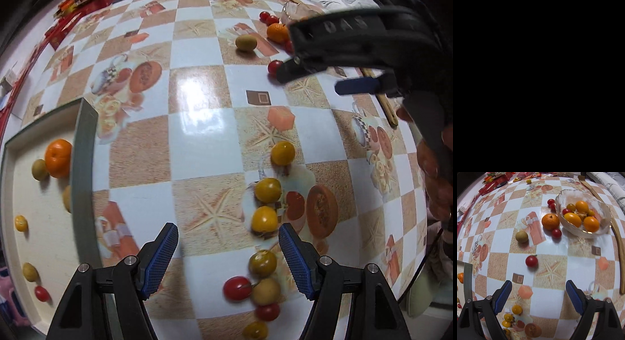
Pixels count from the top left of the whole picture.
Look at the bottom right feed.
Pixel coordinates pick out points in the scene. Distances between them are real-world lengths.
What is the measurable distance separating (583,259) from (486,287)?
0.247m

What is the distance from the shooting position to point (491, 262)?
0.178 meters

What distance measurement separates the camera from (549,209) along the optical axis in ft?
0.597

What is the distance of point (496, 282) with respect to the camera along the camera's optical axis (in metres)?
0.164

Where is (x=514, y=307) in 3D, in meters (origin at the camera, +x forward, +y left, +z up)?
(0.130, 0.053, -0.104)

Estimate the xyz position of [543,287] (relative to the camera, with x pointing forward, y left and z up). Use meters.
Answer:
(0.145, -0.004, -0.060)

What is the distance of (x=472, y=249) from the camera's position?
8.23 inches

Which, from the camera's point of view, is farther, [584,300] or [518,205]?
[518,205]

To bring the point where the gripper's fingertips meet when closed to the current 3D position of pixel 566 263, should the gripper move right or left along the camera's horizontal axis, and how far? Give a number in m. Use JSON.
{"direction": "right", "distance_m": 0.052}

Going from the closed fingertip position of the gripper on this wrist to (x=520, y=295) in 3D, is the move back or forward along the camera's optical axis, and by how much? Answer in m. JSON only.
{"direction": "forward", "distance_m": 0.021}

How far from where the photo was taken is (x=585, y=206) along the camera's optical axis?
0.133 metres

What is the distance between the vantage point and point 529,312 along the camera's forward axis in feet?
0.450

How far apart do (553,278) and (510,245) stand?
121mm

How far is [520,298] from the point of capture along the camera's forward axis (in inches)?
5.79

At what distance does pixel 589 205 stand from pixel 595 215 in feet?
0.100

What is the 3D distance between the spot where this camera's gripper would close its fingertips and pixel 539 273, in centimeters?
2.7

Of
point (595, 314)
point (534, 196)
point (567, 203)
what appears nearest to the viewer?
point (595, 314)

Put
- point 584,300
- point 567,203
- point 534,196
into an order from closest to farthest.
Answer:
point 584,300
point 567,203
point 534,196

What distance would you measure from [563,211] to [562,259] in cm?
10.5

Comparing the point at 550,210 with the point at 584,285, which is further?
the point at 550,210

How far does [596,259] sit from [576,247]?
0.173 ft

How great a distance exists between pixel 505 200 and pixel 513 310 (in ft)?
1.171

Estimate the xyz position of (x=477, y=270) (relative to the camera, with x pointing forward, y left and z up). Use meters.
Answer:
(0.184, 0.196, -0.041)

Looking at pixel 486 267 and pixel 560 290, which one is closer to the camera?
pixel 560 290

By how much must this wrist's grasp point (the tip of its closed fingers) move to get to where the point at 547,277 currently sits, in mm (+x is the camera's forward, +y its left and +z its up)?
(21, -15, 3)

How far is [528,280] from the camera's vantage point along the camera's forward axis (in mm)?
153

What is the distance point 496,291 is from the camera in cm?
7.8
